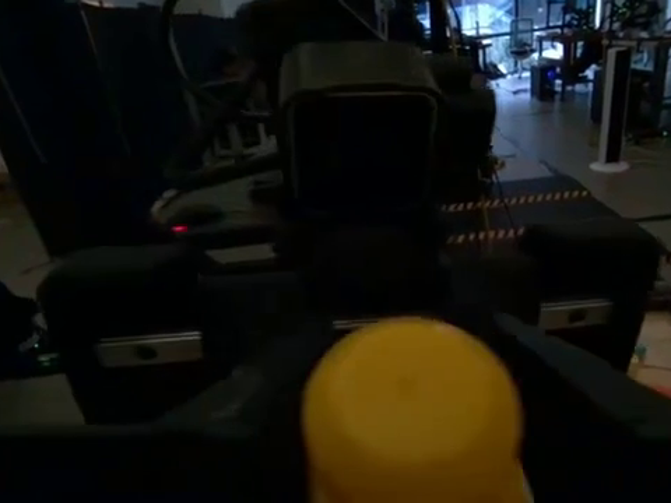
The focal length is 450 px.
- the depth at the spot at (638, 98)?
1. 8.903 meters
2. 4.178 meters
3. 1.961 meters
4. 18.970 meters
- 2. 4.178 meters
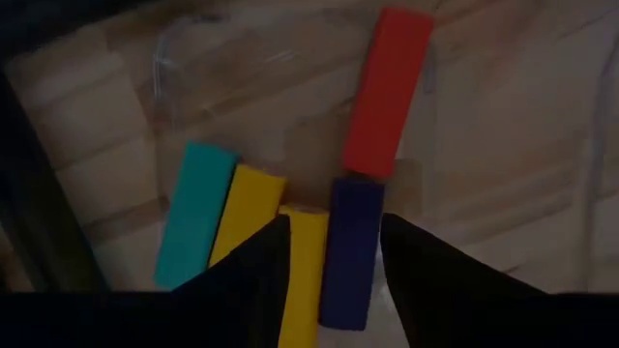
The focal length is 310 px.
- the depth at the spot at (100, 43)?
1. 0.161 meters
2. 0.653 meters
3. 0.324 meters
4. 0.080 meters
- 1. 0.161 meters
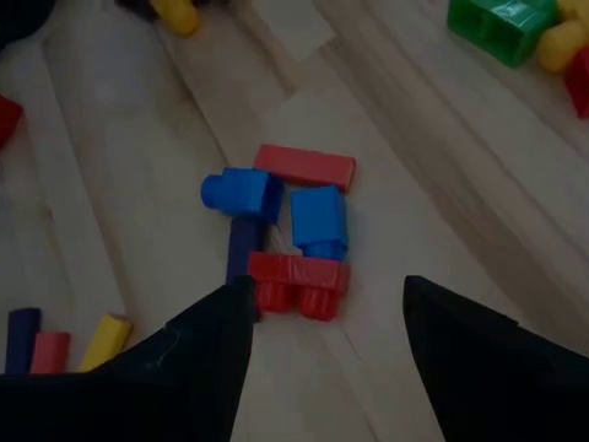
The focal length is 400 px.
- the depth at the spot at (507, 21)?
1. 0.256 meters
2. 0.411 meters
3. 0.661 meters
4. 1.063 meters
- 1. 0.256 meters
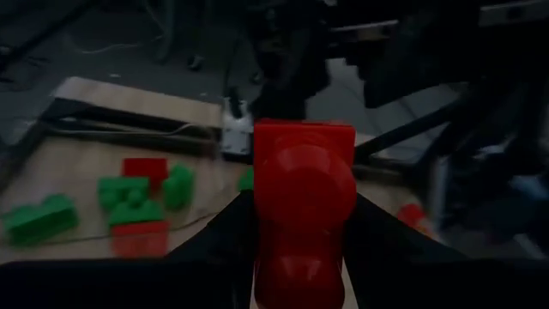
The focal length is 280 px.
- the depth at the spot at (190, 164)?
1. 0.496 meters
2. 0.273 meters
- 1. 0.496 meters
